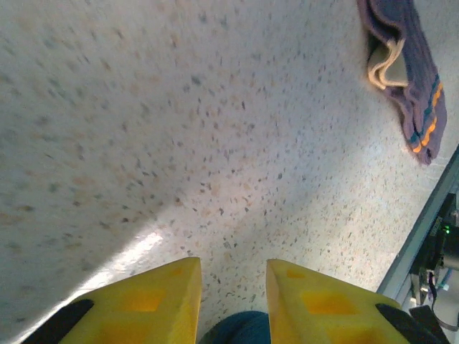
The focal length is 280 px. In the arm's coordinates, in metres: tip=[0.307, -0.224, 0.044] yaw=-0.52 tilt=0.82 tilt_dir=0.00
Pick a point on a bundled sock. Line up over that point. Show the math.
Bundled sock: at (391, 21)
Where the gripper would land: (176, 245)
Gap right in the picture ≈ 0.173 m
Gap up in the picture ≈ 0.135 m
Picture right, in the arm's axes = (cos(yaw), sin(yaw)) = (cos(-0.52), sin(-0.52)) = (0.868, -0.497)
Picture up, in the arm's axes = (-sin(yaw), cos(yaw)) = (0.497, 0.868)
Move = gap right · picture right + gap up · picture up = 0.173 · (0.868, -0.497) + 0.135 · (0.497, 0.868) = (0.217, 0.031) m
Goal = tip + move = (0.307, -0.224) + (0.217, 0.031) = (0.524, -0.193) m
Length of the move = √(0.217² + 0.031²) = 0.219 m
Lined up before moving (within 0.02 m)? 0.219 ≥ 0.02, so no
